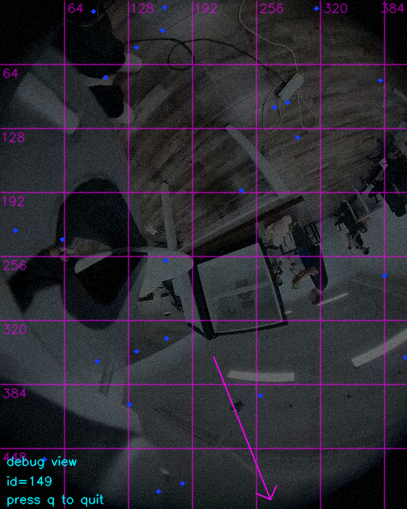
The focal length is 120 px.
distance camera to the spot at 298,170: 3.6 ft
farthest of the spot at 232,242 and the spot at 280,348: The spot at 280,348
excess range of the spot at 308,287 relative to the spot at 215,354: 1.8 ft
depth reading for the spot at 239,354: 9.6 ft
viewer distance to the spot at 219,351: 10.0 ft
